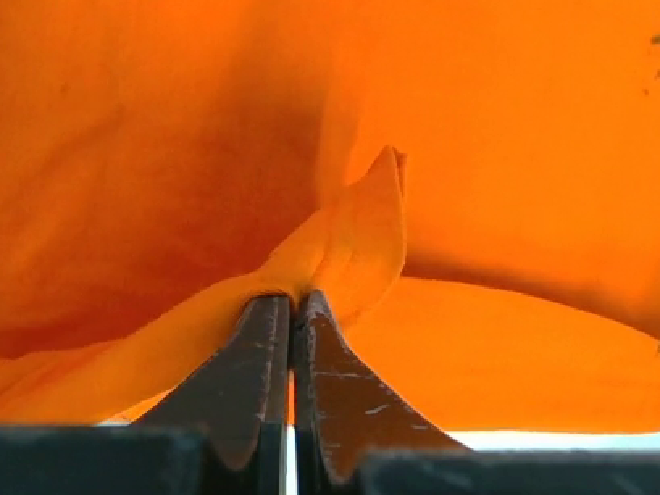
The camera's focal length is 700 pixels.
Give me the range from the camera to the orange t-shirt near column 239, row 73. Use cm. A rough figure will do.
28 cm
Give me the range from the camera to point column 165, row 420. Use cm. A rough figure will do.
8 cm
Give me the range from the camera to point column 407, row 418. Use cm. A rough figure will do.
8 cm
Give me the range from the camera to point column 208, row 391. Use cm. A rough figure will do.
9 cm
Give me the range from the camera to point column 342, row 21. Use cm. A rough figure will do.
30 cm
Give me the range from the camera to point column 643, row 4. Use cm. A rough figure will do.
38 cm
